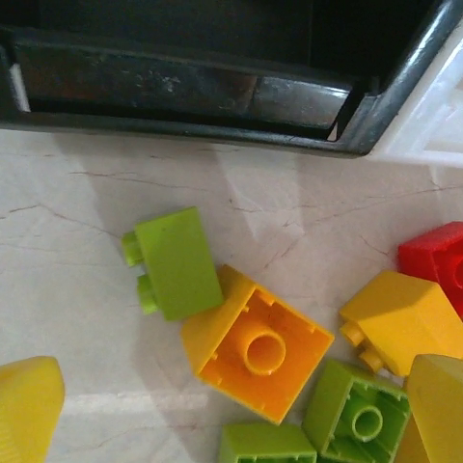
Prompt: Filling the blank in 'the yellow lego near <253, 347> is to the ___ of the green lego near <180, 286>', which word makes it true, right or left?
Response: Right.

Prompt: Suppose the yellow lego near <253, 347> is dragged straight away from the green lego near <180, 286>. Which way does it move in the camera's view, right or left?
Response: Right.

